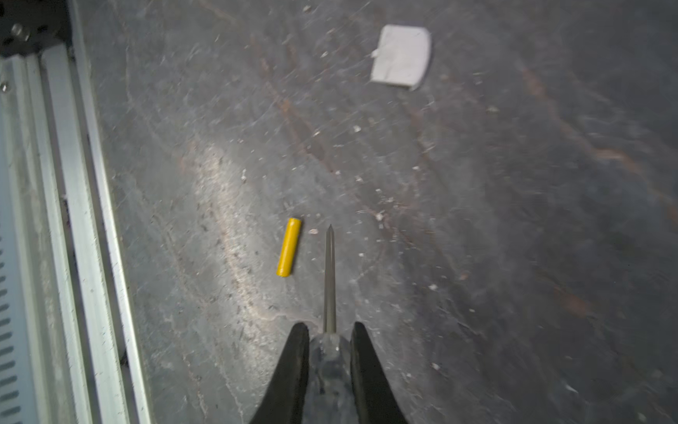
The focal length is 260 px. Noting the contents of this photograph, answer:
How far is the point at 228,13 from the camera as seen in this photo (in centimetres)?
23.1

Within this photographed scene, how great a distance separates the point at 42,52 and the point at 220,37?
18.3 cm

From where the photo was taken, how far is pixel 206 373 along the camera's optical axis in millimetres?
209

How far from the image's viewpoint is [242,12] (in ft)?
0.758

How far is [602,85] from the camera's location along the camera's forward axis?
0.216 meters

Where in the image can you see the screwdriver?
(329, 278)

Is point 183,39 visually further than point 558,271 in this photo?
Yes

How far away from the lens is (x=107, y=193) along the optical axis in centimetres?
22.3

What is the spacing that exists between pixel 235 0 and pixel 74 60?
16.7cm

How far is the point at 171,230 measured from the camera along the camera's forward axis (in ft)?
0.715

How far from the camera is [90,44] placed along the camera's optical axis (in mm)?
234

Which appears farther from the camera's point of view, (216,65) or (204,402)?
(216,65)

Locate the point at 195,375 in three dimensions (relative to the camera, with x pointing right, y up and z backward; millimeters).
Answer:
(-113, -119, -209)

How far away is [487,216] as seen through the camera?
21.2cm

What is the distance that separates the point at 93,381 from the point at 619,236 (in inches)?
16.71

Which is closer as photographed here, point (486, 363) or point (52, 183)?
point (486, 363)

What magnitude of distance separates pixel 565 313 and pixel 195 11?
1.298 feet

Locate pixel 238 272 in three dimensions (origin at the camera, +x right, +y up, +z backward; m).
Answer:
(-0.083, -0.045, -0.214)
